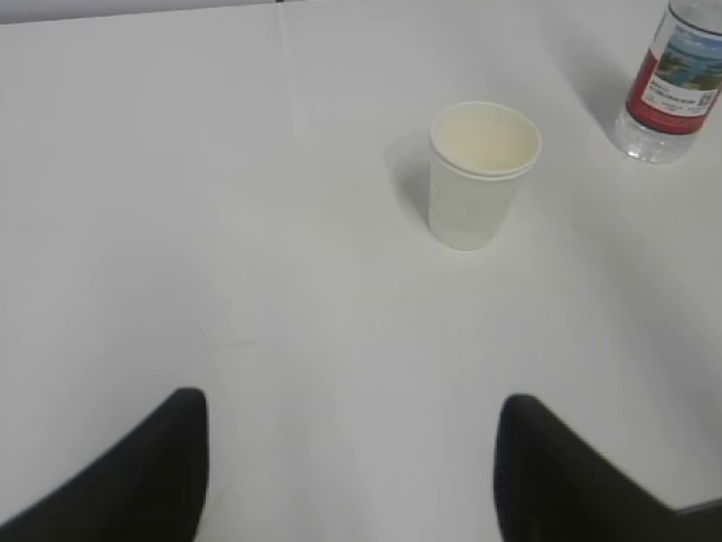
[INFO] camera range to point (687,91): 18 inches
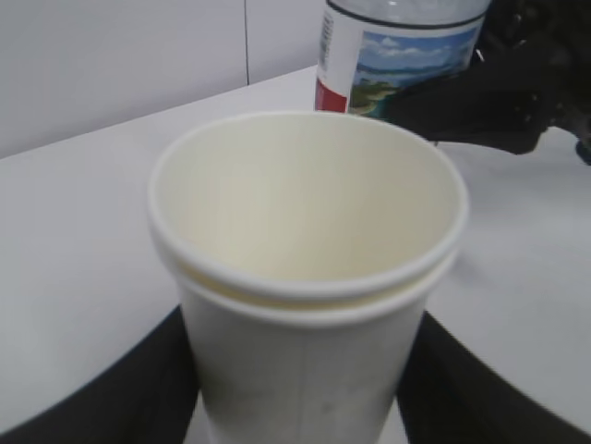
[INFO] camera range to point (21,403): 8 inches
